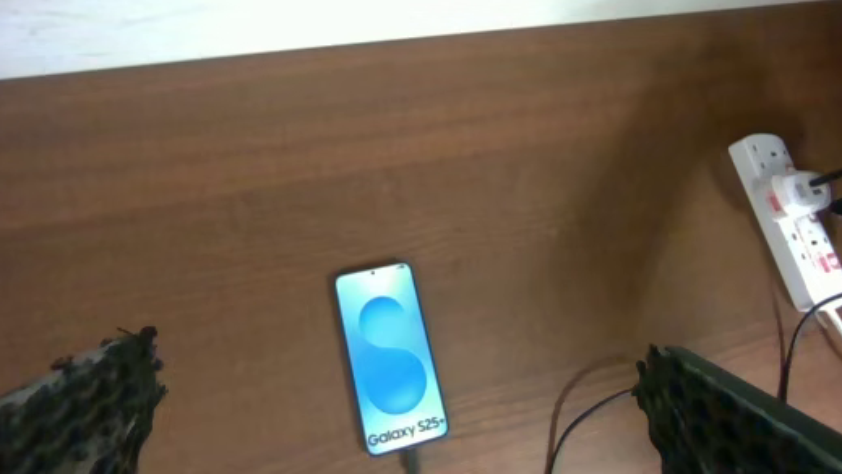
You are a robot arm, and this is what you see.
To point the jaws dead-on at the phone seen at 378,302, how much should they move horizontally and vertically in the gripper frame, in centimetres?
2.9 cm to the left and 24.2 cm down.
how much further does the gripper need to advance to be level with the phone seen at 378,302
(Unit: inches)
12.6 in.
